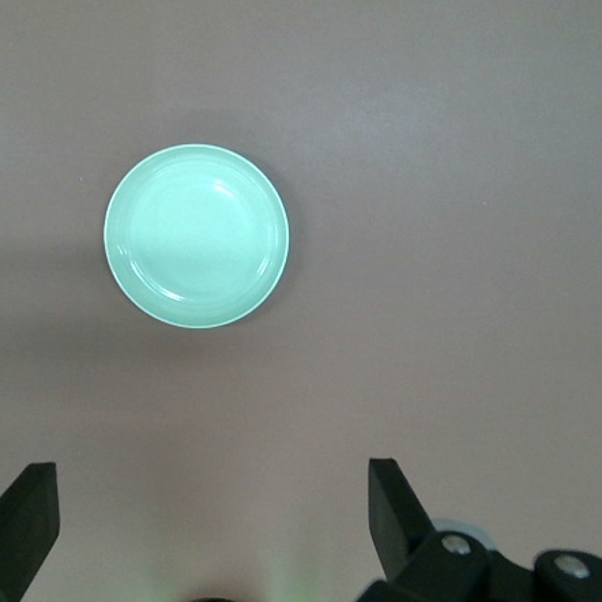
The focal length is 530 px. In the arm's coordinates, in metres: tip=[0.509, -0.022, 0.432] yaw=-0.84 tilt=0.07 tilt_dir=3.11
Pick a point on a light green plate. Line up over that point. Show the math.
Light green plate: pixel (195, 233)
Going straight down, the gripper lands at: (254, 265)
Error right in the picture ≈ -0.065 m
Error up in the picture ≈ 0.037 m
Picture right, in the arm's axes = (cos(yaw), sin(yaw)) = (cos(-0.84), sin(-0.84)) = (0.667, -0.745)
Picture up, in the arm's axes = (-sin(yaw), cos(yaw)) = (0.745, 0.667)
Move = error right × picture right + error up × picture up = -0.065 × (0.667, -0.745) + 0.037 × (0.745, 0.667) = (-0.016, 0.073) m
Goal = tip + move = (0.509, -0.022) + (-0.016, 0.073) = (0.493, 0.051) m
Distance to move = √((-0.016)² + 0.073²) = 0.075 m
Lined up to begin with (within 0.02 m)? 0.075 ≥ 0.02, so no
